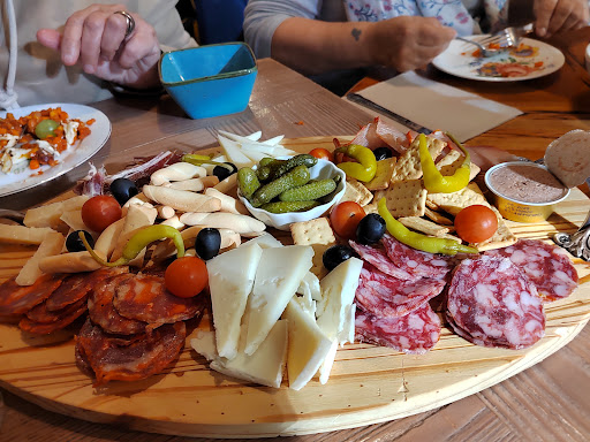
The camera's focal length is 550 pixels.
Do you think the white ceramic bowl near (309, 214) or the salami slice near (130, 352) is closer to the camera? salami slice
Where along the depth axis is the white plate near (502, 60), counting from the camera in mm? 723
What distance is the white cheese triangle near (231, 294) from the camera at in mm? 359
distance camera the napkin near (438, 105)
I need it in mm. 650
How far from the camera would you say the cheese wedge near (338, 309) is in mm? 356
